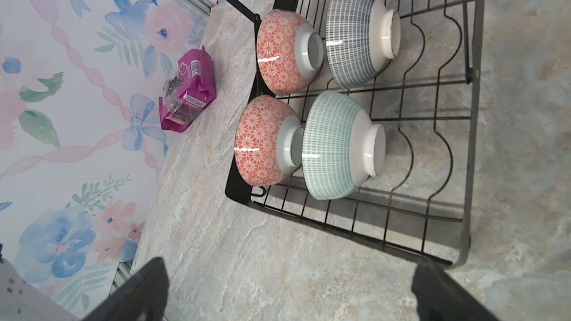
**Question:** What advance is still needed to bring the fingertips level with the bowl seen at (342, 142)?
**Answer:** The bowl seen at (342, 142) is 150 millimeters ahead.

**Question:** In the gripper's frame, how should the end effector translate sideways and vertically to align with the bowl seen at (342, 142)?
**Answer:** It's 44 millimeters right and 36 millimeters down.

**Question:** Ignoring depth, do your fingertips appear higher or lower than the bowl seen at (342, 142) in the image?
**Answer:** The fingertips are lower in the image.

